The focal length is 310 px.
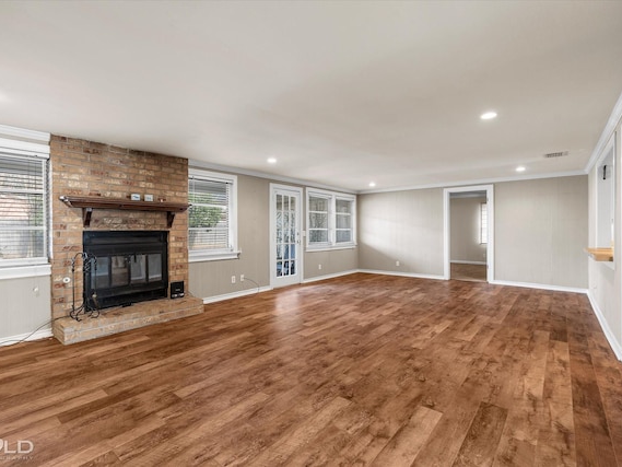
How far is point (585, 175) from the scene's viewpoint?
5.98 metres

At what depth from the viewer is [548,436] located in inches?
72.8

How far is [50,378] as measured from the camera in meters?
2.58

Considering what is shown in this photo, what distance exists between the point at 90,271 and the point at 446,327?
14.9 feet

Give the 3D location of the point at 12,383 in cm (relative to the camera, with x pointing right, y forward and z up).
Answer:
(-243, 251, -122)

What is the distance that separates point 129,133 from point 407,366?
3.90 meters

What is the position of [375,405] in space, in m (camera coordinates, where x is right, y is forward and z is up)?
(0.45, 2.18, -1.20)

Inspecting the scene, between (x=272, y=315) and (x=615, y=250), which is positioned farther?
(x=272, y=315)

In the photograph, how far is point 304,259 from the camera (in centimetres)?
723

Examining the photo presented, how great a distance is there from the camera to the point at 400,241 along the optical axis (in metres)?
8.22

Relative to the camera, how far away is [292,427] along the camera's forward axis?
194 centimetres

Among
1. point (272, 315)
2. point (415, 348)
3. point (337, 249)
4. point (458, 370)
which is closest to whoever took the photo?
point (458, 370)

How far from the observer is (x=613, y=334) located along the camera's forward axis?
329 centimetres

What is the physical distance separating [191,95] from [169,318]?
297 centimetres

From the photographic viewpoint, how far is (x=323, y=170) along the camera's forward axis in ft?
19.2

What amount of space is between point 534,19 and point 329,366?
2790 millimetres

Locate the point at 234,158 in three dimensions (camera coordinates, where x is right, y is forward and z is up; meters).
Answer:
(-1.20, 4.87, 1.18)

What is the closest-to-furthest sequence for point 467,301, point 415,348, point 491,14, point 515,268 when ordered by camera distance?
point 491,14 → point 415,348 → point 467,301 → point 515,268

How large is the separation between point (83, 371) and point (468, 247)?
34.5ft

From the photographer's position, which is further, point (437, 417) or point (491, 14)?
point (437, 417)

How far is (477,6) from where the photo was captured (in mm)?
1585

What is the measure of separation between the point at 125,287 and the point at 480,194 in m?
8.29

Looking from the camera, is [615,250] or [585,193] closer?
[615,250]
